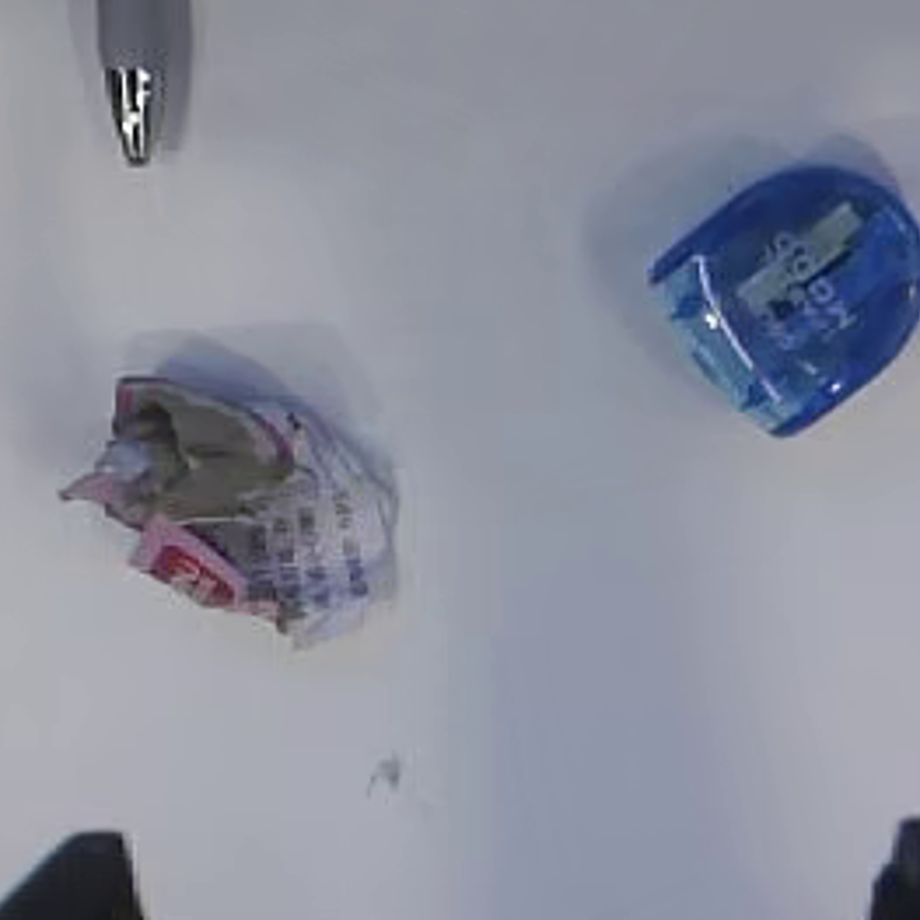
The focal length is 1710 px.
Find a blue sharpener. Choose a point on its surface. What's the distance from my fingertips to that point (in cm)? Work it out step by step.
Where the fingertips would meet: at (494, 874), depth: about 12.1 cm
Blue sharpener: at (795, 292), depth: about 26.8 cm
Forward = object depth - fingertip depth = 26.8 - 12.1 = 14.7 cm
Right of the fingertips: about 4.6 cm
Down from the fingertips: about -6.0 cm
Straight-line distance = sqrt(forward^2 + right^2 + down^2) = sqrt(14.7^2 + 4.6^2 + (-6.0)^2) = 16.5 cm
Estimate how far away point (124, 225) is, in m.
0.304
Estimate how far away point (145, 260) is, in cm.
30.5
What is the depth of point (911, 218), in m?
0.265
